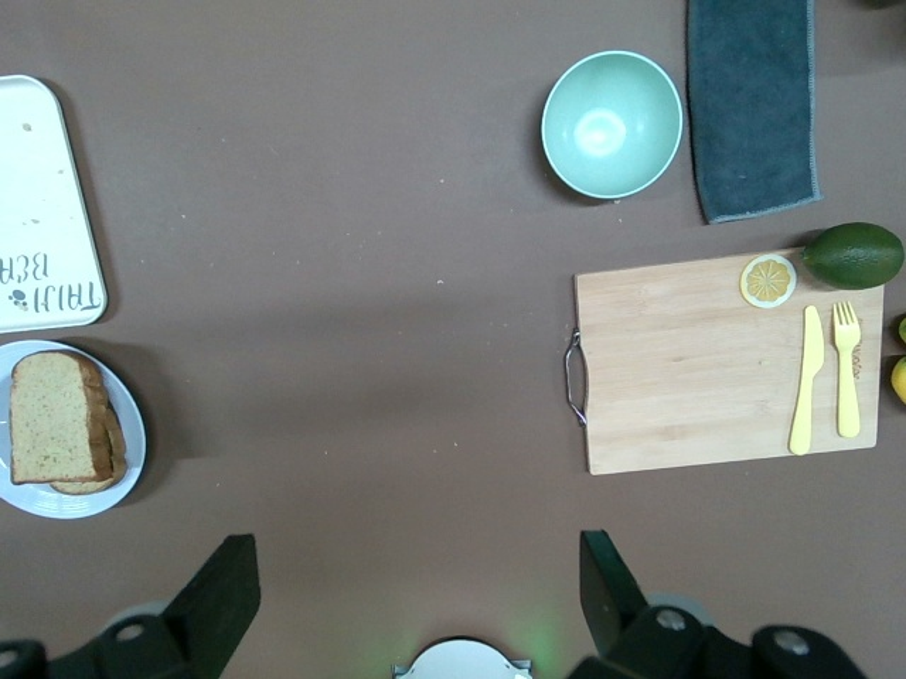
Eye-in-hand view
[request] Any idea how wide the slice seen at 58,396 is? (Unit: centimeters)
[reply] About 10.4 cm.
